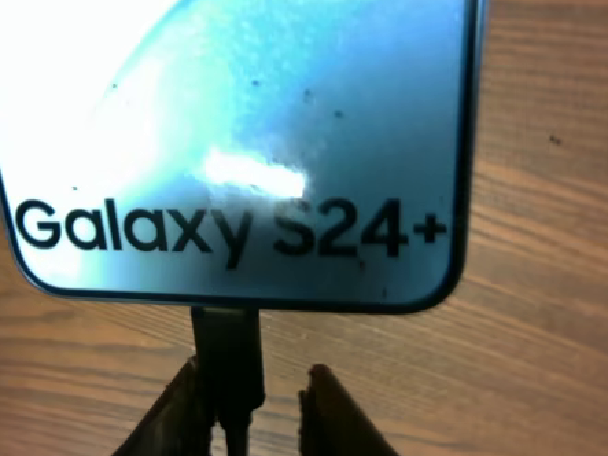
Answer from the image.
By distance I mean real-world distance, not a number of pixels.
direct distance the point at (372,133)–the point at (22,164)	5.4 centimetres
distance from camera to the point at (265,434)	26.9 centimetres
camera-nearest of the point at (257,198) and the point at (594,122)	the point at (257,198)
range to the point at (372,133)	6.3 centimetres
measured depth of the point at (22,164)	6.6 centimetres
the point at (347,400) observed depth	7.6 centimetres
